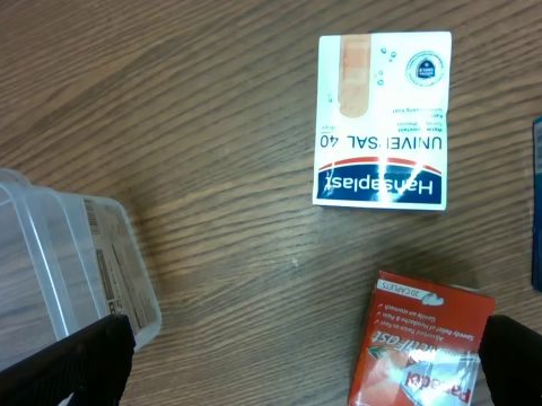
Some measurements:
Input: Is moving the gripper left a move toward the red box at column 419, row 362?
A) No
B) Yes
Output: A
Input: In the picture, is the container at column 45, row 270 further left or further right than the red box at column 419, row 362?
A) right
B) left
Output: B
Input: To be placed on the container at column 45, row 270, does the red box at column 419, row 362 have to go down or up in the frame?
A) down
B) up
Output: B
